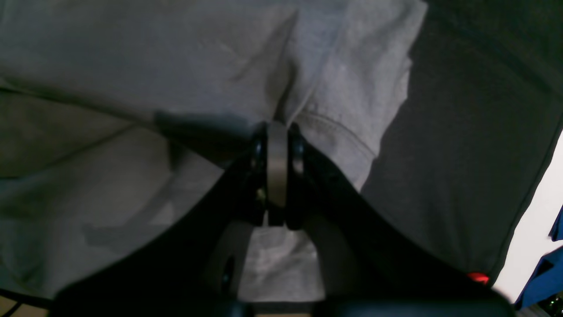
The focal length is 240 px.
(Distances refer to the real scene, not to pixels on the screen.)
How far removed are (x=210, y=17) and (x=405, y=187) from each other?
0.20 m

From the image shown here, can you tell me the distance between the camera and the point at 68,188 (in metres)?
0.14

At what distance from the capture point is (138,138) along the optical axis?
14.0 cm

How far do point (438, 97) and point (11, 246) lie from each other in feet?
1.02

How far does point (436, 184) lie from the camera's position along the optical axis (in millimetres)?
217

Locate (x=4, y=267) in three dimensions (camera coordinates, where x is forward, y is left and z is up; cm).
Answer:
(14.0, 16.6, -6.5)

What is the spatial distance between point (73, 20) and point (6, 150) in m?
0.08

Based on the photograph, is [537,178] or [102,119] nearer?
[102,119]

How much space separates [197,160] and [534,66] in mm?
295

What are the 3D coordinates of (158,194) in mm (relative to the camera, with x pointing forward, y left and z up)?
(146, 75, -22)

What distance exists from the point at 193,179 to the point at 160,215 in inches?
1.19

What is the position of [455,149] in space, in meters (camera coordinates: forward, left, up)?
(0.212, -0.153, 0.008)

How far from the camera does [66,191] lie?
13.8 cm

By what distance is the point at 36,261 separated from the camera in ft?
0.48

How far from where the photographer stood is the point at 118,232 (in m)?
0.15

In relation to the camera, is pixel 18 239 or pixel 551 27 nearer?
pixel 18 239

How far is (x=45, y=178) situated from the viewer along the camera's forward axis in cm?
13.6

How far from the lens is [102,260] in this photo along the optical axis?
0.15 m

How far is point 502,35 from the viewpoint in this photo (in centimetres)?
19.5

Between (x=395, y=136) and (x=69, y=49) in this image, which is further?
(x=395, y=136)
